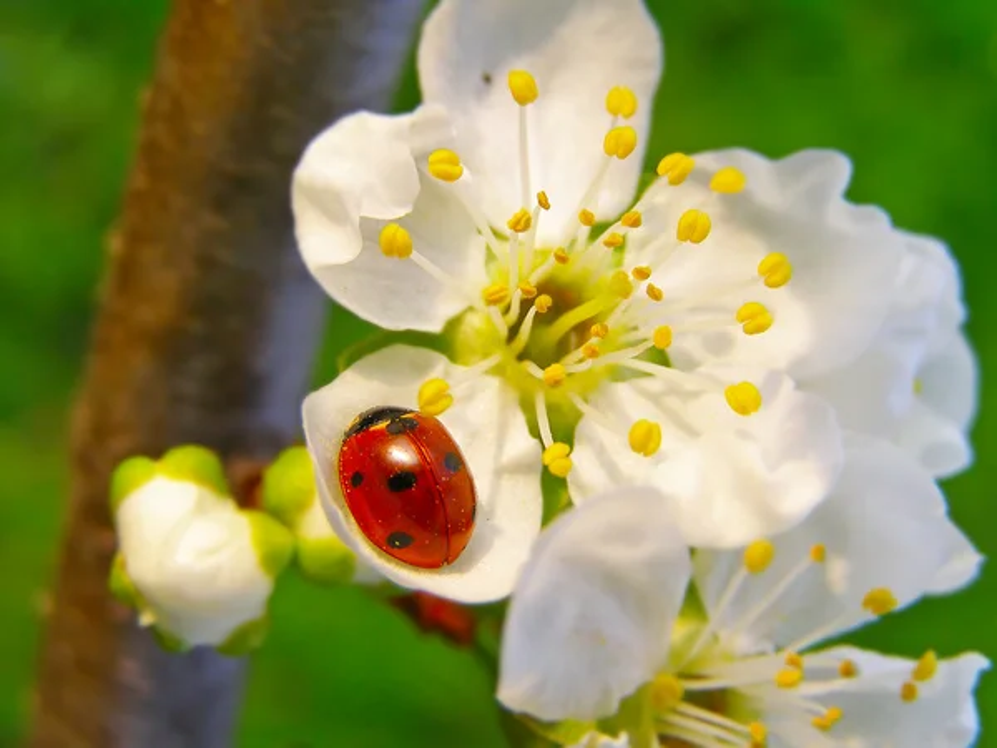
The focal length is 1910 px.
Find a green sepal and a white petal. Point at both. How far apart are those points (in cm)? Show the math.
Green sepal: pixel (289, 486), depth ≈ 7.7 cm
White petal: pixel (858, 552), depth ≈ 7.7 cm
Offset in the image plane ≈ 2.3 cm
Depth offset = 7.7 - 7.7 = 0.0 cm
Straight-line distance = √(offset in the image plane² + depth offset²) = √(2.3² + 0.0²) = 2.3 cm
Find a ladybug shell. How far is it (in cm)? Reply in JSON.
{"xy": [407, 486], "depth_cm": 7.2}
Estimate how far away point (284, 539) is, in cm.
7.6
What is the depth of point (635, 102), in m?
0.078
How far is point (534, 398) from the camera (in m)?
0.079
